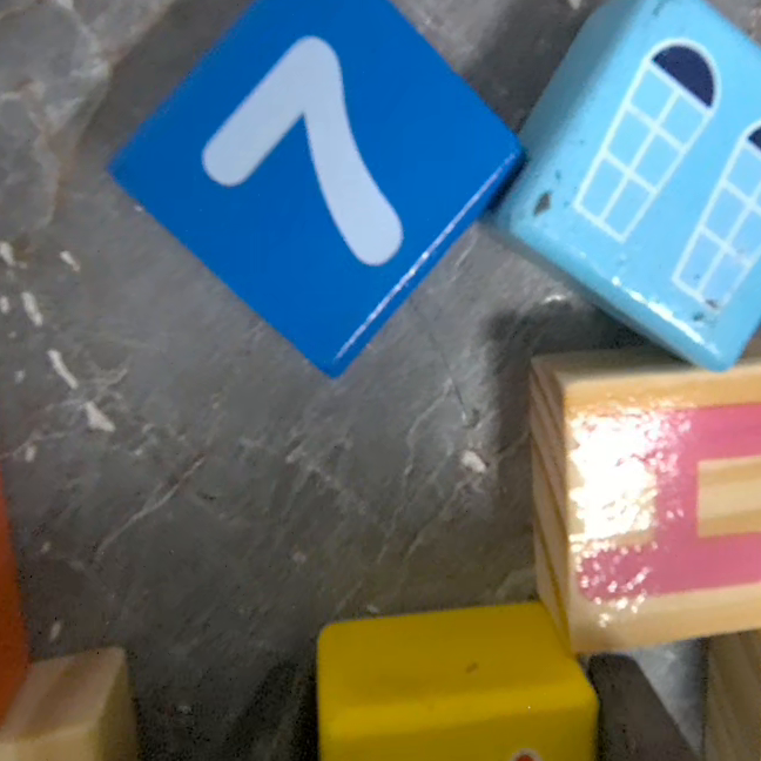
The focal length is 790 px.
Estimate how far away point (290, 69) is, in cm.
7.3
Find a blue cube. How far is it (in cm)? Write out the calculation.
Position in the image: (686, 152)
Edges: (594, 299), (754, 43)
Apparent span = √((754 − 594)² + (299 − 43)²) = 302 px
Physical span ≈ 2.8 cm
Distance from the camera = focal length × physical span / apparent span = 790 × 2.8 / 302 = 7.3 cm
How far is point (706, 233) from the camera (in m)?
0.078
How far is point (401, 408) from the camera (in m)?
0.093
